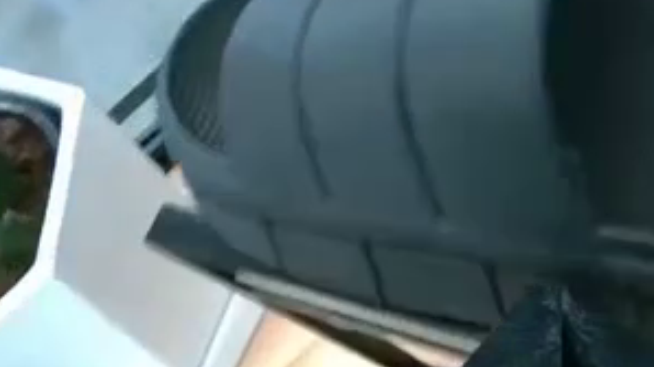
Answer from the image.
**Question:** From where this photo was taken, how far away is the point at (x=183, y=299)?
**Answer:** 13.2 in.

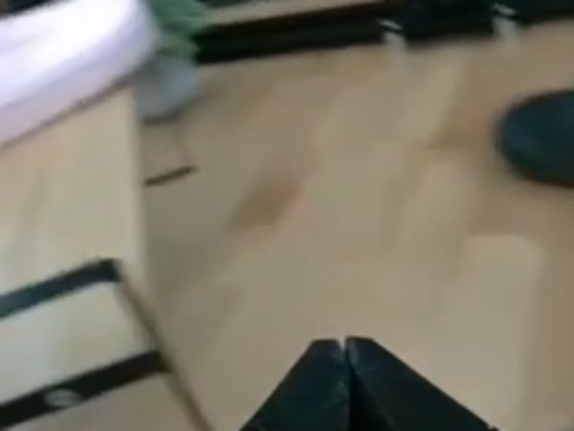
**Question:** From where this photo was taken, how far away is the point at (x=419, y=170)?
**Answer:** 20.9 in.

